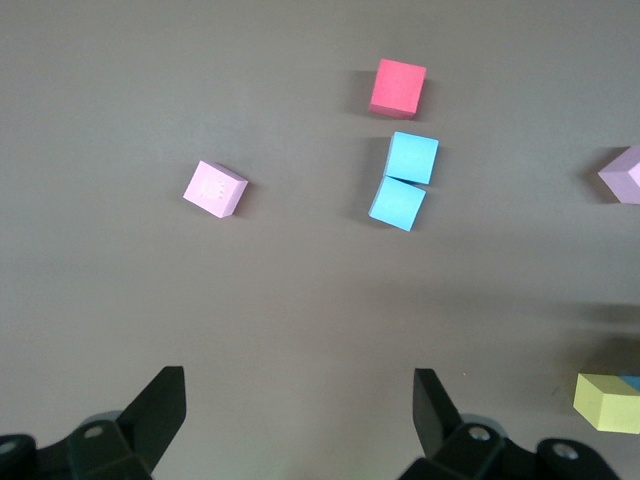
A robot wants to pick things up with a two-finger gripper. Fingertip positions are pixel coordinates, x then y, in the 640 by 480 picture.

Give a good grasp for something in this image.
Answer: [[366, 85], [423, 97]]

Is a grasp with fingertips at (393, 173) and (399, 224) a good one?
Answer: No

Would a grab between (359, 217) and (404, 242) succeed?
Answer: No

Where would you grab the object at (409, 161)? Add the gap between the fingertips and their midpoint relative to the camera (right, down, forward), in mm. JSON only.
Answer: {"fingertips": [[376, 173], [429, 189]], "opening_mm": 80, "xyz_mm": [116, -91, 565]}

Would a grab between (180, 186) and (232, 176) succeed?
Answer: No

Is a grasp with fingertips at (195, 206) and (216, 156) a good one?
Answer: Yes

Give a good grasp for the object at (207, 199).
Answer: [[207, 214], [230, 163]]

